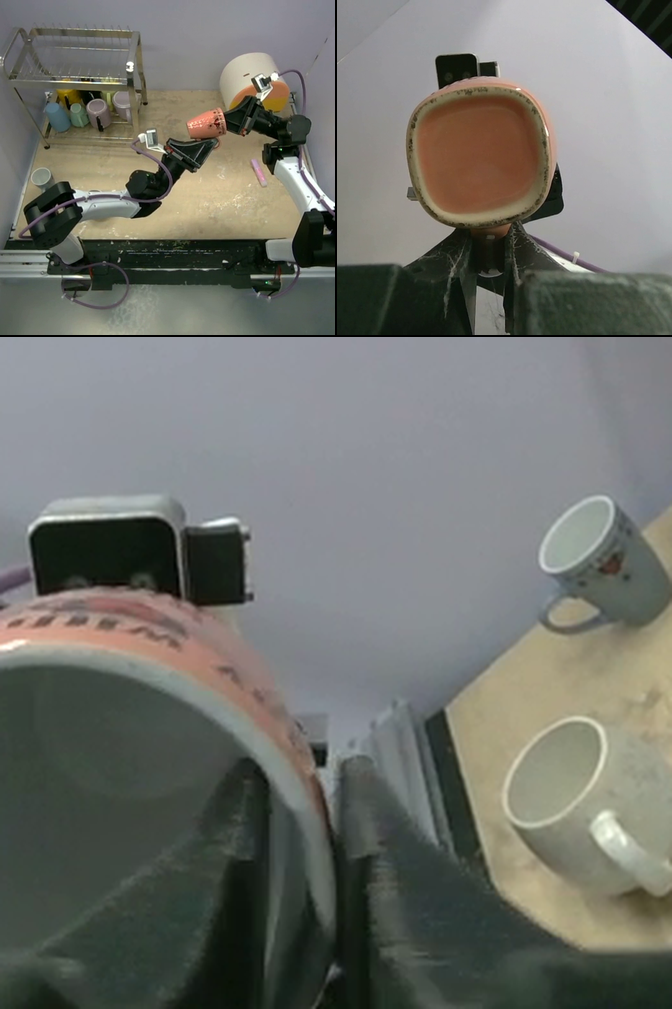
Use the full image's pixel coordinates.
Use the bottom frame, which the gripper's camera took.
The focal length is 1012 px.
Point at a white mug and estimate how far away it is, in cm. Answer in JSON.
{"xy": [596, 805], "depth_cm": 56.4}
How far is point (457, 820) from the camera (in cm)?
81.1
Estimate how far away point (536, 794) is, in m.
0.624
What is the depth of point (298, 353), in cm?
79.2
